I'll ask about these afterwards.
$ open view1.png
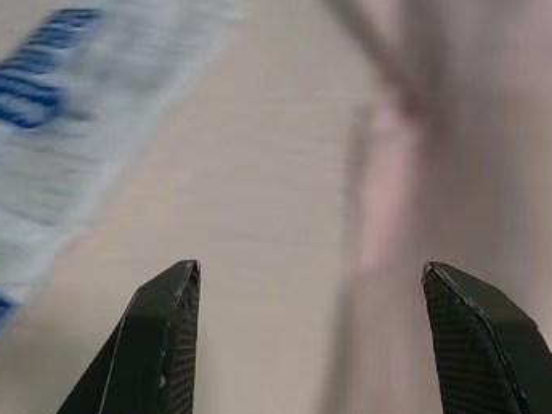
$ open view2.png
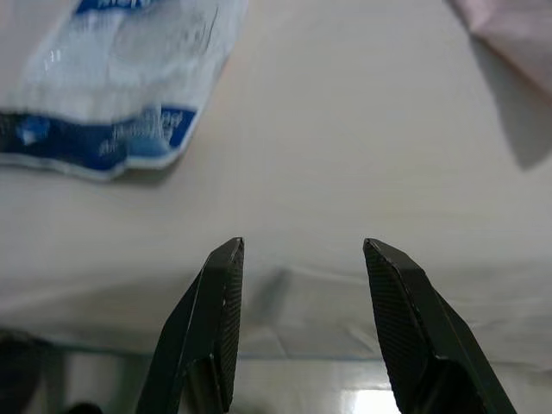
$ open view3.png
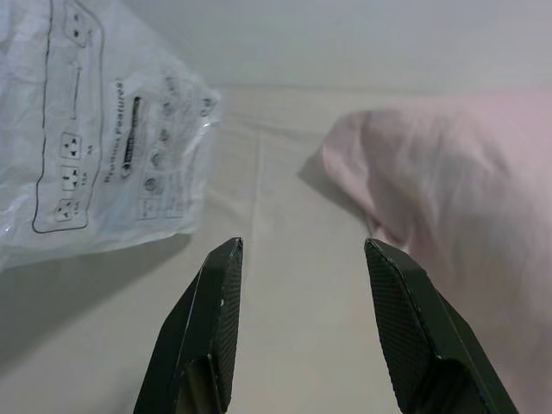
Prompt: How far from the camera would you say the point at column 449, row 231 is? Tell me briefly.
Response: Somewhere near 34.0 cm.

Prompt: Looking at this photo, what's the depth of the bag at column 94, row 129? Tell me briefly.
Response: 24.4 cm, roughly.

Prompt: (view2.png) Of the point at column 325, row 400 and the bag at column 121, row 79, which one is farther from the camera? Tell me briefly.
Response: It's the point at column 325, row 400.

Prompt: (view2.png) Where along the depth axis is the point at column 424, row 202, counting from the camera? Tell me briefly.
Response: It's roughly 20.2 cm from the lens.

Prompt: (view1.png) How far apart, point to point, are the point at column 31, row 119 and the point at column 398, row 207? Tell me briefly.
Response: About 26.8 cm apart.

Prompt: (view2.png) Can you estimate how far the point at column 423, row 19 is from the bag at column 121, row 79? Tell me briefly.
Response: My estimate is 22.8 cm.

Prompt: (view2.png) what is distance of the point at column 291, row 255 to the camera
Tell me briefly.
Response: Approximately 20.1 cm.

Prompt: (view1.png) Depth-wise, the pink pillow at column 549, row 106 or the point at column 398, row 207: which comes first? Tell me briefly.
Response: The pink pillow at column 549, row 106 is the nearer one.

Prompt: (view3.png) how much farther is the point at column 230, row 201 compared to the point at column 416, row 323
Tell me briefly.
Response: The point at column 230, row 201 is farther by 45.2 cm.

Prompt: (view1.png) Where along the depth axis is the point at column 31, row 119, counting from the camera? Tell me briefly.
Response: Roughly 46.7 cm.

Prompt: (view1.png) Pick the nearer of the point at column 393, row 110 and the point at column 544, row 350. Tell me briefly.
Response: Should be the point at column 544, row 350.

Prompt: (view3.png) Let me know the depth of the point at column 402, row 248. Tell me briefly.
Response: Maybe 39.9 cm.

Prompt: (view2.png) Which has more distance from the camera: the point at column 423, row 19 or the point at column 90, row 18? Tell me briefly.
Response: The point at column 90, row 18 is further away.

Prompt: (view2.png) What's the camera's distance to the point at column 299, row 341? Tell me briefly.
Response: It's about 24.8 cm away.

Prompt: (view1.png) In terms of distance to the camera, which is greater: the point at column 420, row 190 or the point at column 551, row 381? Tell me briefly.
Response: That would be the point at column 420, row 190.

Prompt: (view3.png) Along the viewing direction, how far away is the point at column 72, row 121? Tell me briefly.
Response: Depth: 22.5 cm.

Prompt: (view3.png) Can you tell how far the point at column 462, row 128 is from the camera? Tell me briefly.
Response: Looks like 37.7 cm.

